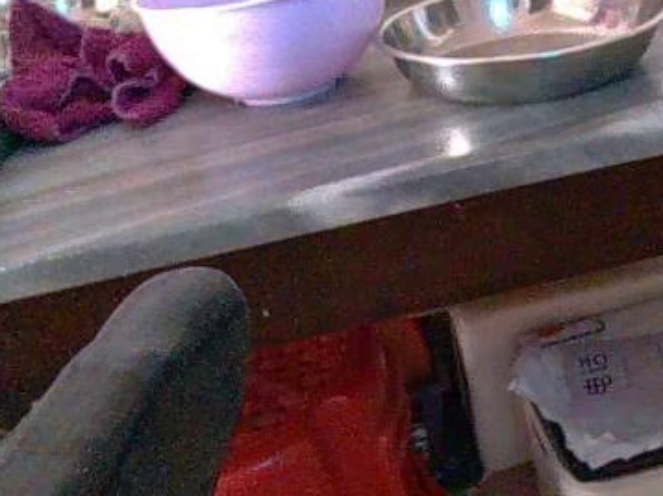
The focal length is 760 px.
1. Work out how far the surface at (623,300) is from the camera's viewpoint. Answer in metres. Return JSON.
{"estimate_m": 0.911}
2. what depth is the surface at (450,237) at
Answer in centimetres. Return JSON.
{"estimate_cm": 34.5}
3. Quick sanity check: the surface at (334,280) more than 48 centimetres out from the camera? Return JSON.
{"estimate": false}
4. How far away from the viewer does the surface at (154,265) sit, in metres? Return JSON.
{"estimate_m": 0.341}
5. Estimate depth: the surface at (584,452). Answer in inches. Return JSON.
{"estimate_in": 29.9}
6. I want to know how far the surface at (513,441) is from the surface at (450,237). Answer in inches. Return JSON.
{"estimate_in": 29.5}
